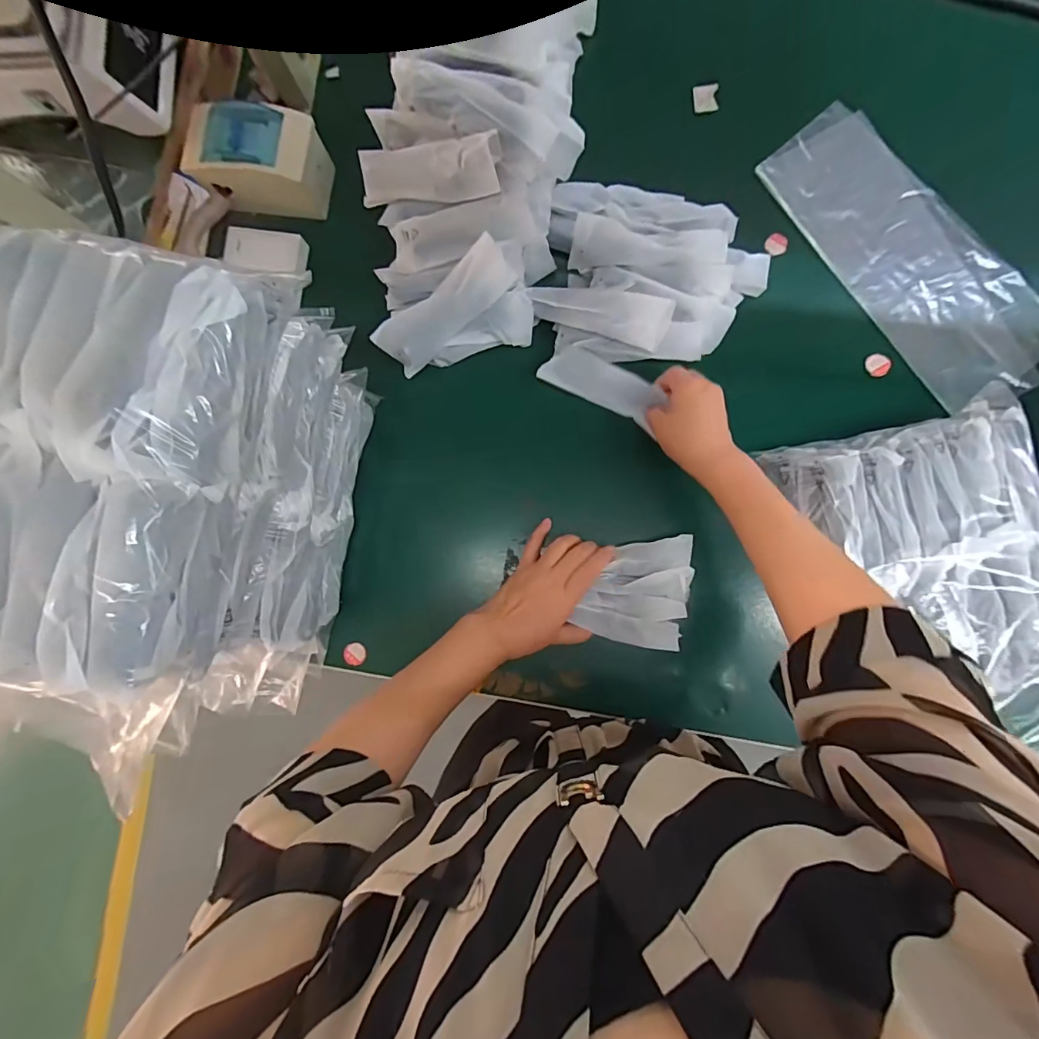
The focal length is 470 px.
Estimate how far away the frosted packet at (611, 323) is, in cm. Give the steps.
Opposite edges: (528, 295), (671, 322)
Real size ≈ 14.9 cm
Size in pixels = √((671 - 528)² + (322 - 295)²) = 146 px
Depth = focal length × real size / size in pixels = 470 × 14.9 / 146 = 48.0 cm
